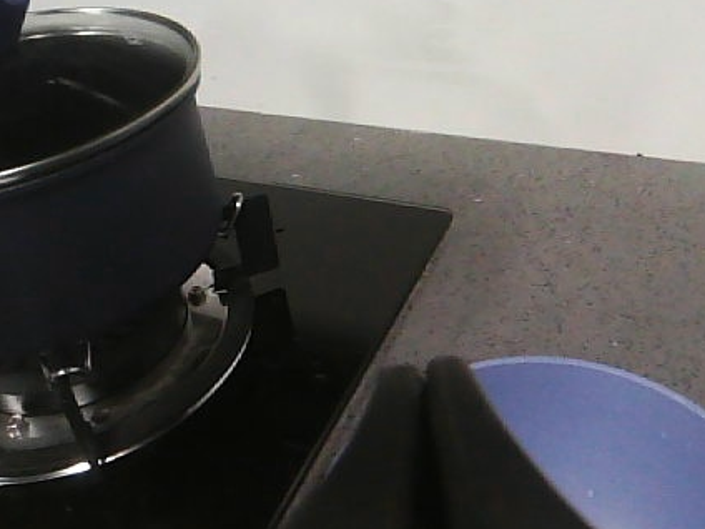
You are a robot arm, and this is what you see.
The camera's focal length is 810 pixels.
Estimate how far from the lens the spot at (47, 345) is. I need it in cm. 34.6
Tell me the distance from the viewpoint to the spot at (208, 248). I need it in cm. 39.0
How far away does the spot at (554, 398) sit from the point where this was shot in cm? 30.7
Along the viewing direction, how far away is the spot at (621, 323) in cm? 41.7
